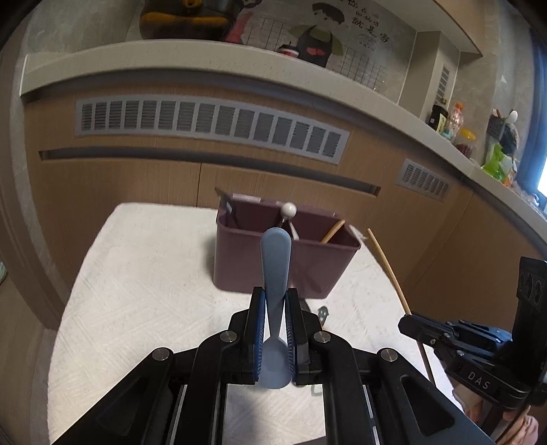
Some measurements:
Of the spot at (343, 60) and the spot at (358, 136), the one farther from the camera is the spot at (343, 60).
The estimated depth of the spot at (249, 173) from the camera is 17.5 in.
The photo places the spot at (185, 228) at a depth of 14.9 in.
The distance from the camera to the spot at (243, 135) is 15.6 in.
From the viewpoint of this photo, the spot at (443, 277) is 25.5 in away.
In camera coordinates, the spot at (226, 146) has a depth of 15.8 in.
